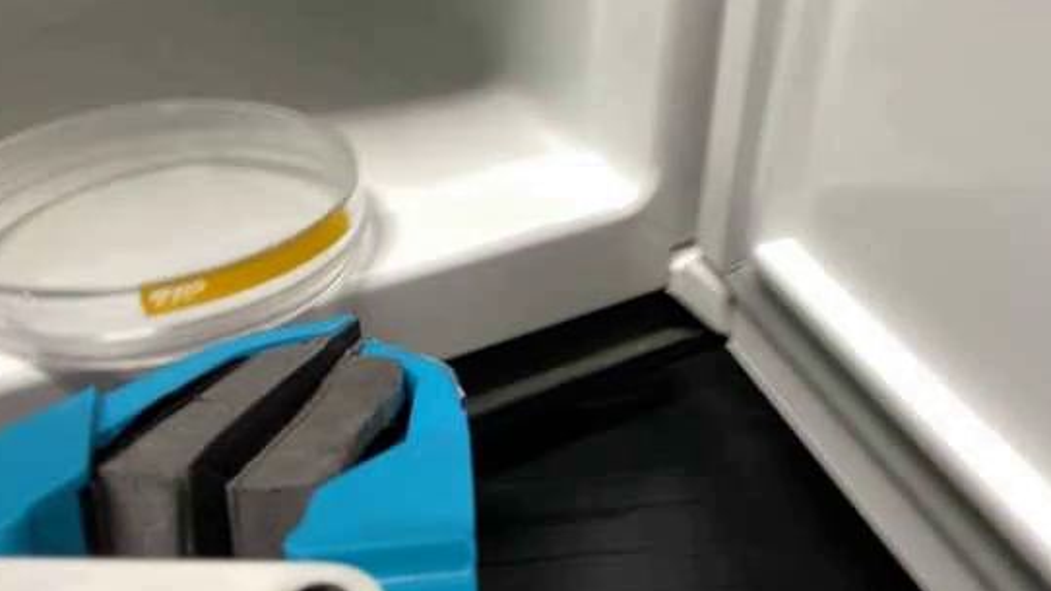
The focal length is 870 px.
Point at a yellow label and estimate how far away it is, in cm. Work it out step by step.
Pixel: (194, 289)
Edge pixels: (144, 307), (348, 227)
Apparent span = √((348 − 144)² + (307 − 227)²) = 219 px
True span ≈ 5.0 cm
Distance = focal length × true span / apparent span = 870 × 5.0 / 219 = 19.9 cm
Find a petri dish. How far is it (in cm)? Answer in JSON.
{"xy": [161, 227], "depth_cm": 24.4}
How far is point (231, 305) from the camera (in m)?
0.195
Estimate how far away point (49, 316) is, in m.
0.189
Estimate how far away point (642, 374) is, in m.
0.293
